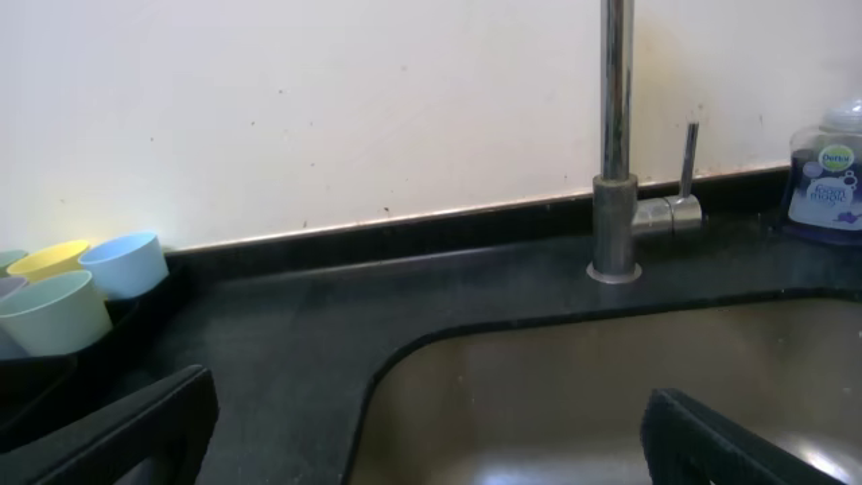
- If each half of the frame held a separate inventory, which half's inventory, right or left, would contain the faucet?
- right
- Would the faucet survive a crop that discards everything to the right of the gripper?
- no
